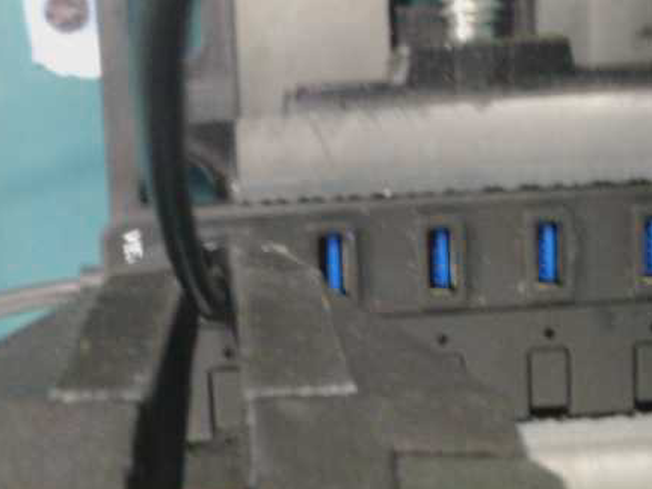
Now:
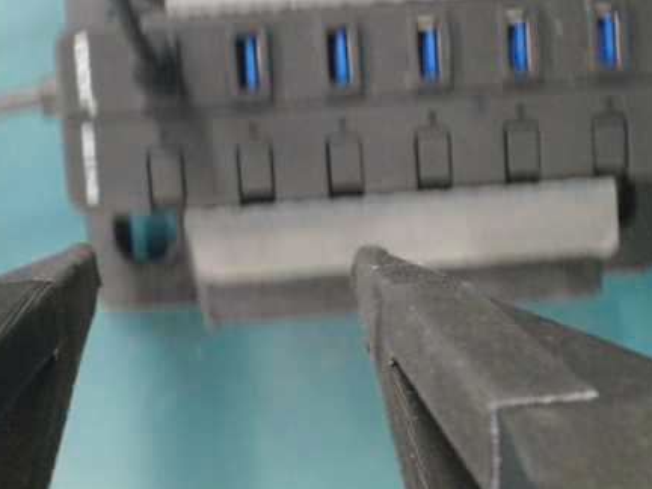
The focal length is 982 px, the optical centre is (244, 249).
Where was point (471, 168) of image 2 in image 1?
[593, 395]
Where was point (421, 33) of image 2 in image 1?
[540, 230]
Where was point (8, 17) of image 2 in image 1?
[36, 155]
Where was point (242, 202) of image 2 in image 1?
hidden
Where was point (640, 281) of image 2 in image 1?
out of view
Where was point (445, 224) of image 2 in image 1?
[557, 454]
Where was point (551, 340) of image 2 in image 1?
on the gripper
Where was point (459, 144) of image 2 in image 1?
[580, 364]
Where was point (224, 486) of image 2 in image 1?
out of view
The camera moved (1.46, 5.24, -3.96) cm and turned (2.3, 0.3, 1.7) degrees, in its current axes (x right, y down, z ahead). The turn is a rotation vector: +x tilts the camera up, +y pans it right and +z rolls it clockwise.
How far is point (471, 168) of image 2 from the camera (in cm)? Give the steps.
Same point in image 1: (593, 395)
Lens distortion: small
Corrected for the turn = (593, 395) rotated by (-2.3, -0.3, -1.7) degrees = (594, 425)
Disparity in y = 425 - 168 = 257 px
Pixels from centre = 425 - 249 = 176 px
Depth = (focal length * move down - pixels from centre * move ahead) / disparity = (982 * 5.24 - 176 * (-3.96)) / 257 = (5145.68 - (-696.96)) / 257 = 5842.64 / 257 = 22.7 cm
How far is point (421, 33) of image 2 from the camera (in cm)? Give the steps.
Same point in image 1: (540, 230)
Lens distortion: small
Corrected for the turn = (540, 230) rotated by (-2.3, -0.3, -1.7) degrees = (534, 261)
Disparity in y = 261 - 33 = 228 px
Pixels from centre = 261 - 249 = 12 px
Depth = (focal length * move down - pixels from centre * move ahead) / disparity = (982 * 5.24 - 12 * (-3.96)) / 228 = (5145.68 - (-47.52)) / 228 = 5193.2 / 228 = 22.8 cm
